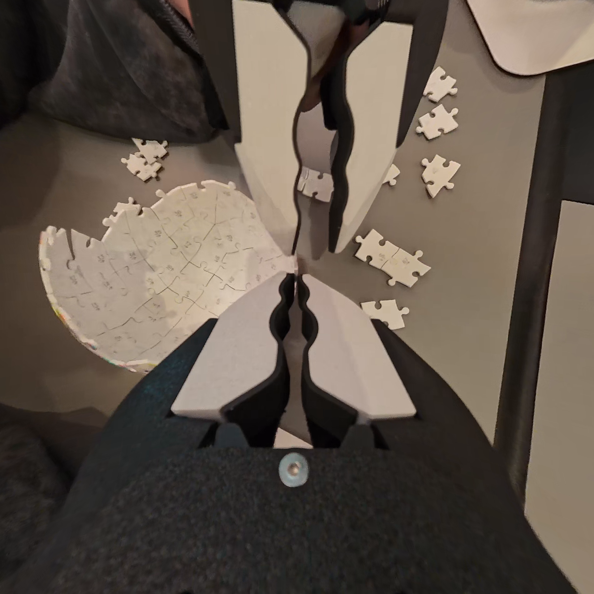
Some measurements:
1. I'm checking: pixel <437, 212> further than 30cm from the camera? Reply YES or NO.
NO.
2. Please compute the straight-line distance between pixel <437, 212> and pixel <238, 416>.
Just about 23cm.
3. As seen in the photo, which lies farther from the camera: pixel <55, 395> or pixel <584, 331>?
Pixel <55, 395>, by depth.
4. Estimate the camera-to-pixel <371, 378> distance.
Estimated at 7cm.
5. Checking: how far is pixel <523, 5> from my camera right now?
It's roughly 24cm from the lens.
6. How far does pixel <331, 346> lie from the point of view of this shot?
It's about 8cm away.
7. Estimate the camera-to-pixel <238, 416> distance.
Depth: 6cm.
